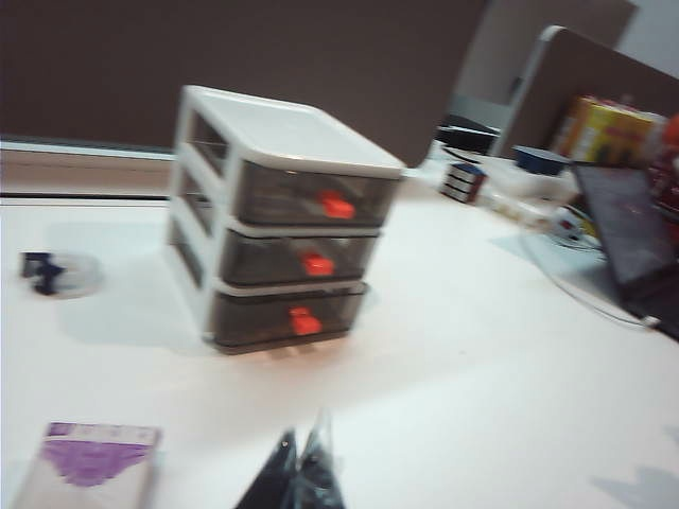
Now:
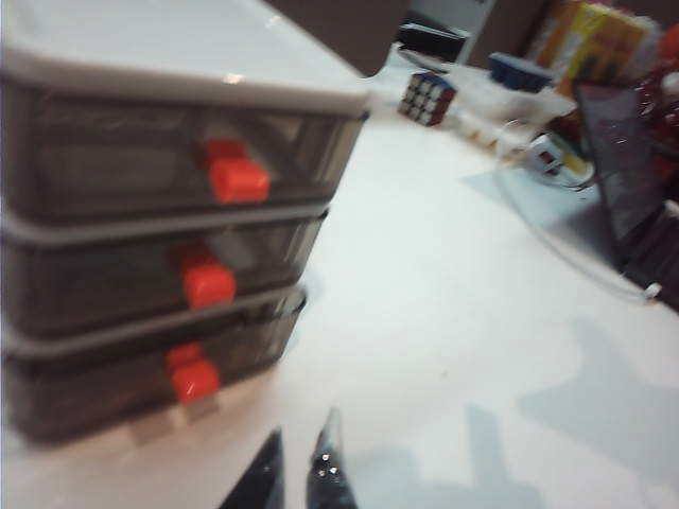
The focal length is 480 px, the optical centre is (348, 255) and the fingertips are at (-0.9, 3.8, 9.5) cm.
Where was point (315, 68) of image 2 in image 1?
[374, 157]
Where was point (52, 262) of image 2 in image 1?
[246, 246]
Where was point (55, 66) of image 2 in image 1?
[264, 155]
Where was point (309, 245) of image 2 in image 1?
[368, 255]
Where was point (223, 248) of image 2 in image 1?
[323, 253]
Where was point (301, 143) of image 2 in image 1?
[364, 198]
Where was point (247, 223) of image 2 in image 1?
[336, 237]
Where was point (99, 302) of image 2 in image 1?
[263, 271]
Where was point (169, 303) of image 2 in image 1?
[294, 279]
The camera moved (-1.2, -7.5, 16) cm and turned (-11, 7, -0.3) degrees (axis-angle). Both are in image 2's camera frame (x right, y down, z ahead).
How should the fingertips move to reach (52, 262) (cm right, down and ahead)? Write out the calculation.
Same point in image 1: (246, 246)
Lens distortion: small
Without the rotation = (246, 246) rotated by (11, -7, 0.3) degrees = (180, 149)
Shift in x = 180 - 52 = 128 px
Pixels from centre = 180 - 348 = -168 px
Depth = (focal length * move right - pixels from centre * move ahead) / shift = (480 * (-1.2) - (-168) * 16) / 128 = (-576 - (-2688)) / 128 = 2112 / 128 = 16.5 cm
Right of the camera = (x - centre x) * depth / focal length = (52 - 348) * 16.5 / 480 = -10.2 cm
Down from the camera = (y - centre y) * depth / focal length = (262 - 255) * 16.5 / 480 = 0.2 cm
Offset = (right, down, depth) - fingertips = (-10.2, 0.2, 16.5) - (-0.9, 3.8, 9.5) = (-9.3, -3.6, 7.0) cm
Would closing now pinch that exact spot? no
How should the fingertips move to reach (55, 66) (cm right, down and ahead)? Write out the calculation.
Same point in image 1: (264, 155)
Lens distortion: small
Without the rotation = (264, 155) rotated by (11, -7, 0.3) degrees = (195, 48)
Shift in x = 195 - 55 = 140 px
Pixels from centre = 195 - 348 = -153 px
Depth = (focal length * move right - pixels from centre * move ahead) / shift = (480 * (-1.2) - (-153) * 16) / 140 = (-576 - (-2448)) / 140 = 1872 / 140 = 13.4 cm
Right of the camera = (x - centre x) * depth / focal length = (55 - 348) * 13.4 / 480 = -8.2 cm
Down from the camera = (y - centre y) * depth / focal length = (66 - 255) * 13.4 / 480 = -5.3 cm
Offset = (right, down, depth) - fingertips = (-8.2, -5.3, 13.4) - (-0.9, 3.8, 9.5) = (-7.3, -9.1, 3.9) cm
Would closing now pinch that exact spot? no
